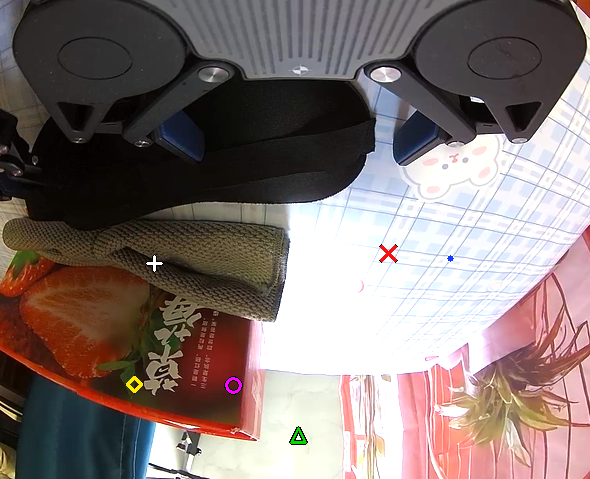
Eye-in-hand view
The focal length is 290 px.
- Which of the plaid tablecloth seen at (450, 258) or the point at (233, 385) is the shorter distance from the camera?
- The point at (233, 385)
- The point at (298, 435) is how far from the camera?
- 165.4 cm
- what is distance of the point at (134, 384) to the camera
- 17.1 cm
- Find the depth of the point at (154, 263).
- 20.2 cm
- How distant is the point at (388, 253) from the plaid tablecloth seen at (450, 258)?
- 5.8 cm
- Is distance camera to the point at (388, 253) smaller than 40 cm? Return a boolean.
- True
